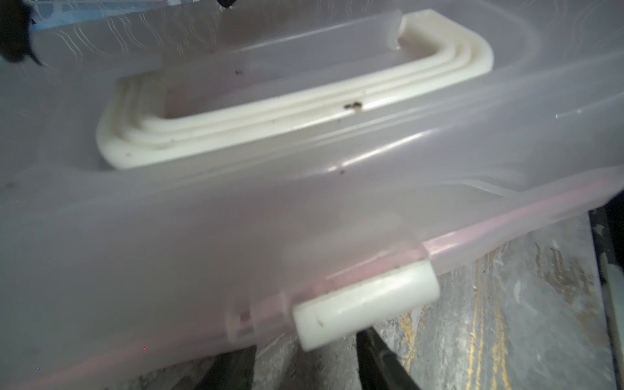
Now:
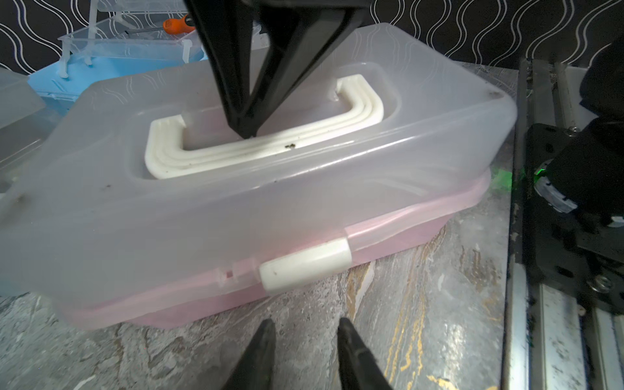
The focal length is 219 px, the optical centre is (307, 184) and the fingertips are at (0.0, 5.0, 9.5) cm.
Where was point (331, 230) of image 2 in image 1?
[401, 246]
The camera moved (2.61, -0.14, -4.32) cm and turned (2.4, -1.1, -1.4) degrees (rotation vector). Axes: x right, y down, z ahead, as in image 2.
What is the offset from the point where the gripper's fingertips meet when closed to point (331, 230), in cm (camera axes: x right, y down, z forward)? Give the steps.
Match in image 1: (401, 246)
Lens distortion: small
With the camera's turn undone = (401, 246) rotated by (-2.4, 1.1, 1.4) degrees = (406, 259)
Parallax in x = 406 - 331 = 75 px
Pixels from centre = 406 - 307 = 99 px
Depth = (focal length * move right - pixels from centre * move ahead) / parallax = (219 * 2.61 - 99 * (-4.32)) / 75 = (571.59 - (-427.68)) / 75 = 999.27 / 75 = 13.3 cm
Right of the camera ≈ 1.4 cm
Down from the camera ≈ 2.6 cm
Offset = (right, down, depth) - fingertips = (1.4, 2.6, 13.3) - (0.0, 5.0, 9.5) = (1.4, -2.4, 3.8) cm
Between the fingers? no
